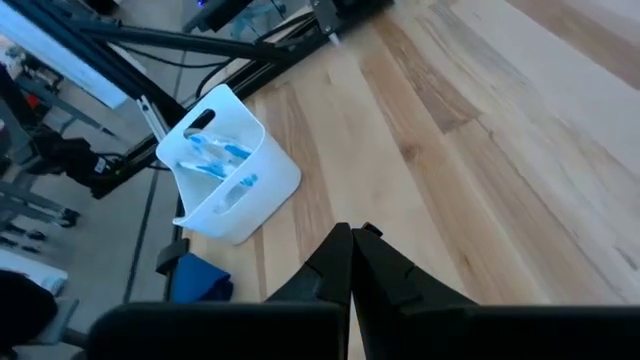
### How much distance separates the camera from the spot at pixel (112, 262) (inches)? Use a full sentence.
The distance from the camera to the spot at pixel (112, 262) is 87.7 inches.

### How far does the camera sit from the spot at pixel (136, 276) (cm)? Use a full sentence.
The camera sees the spot at pixel (136, 276) at a depth of 198.7 centimeters.

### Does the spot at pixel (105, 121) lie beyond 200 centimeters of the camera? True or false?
True

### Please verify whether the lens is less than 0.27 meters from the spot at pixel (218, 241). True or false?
False

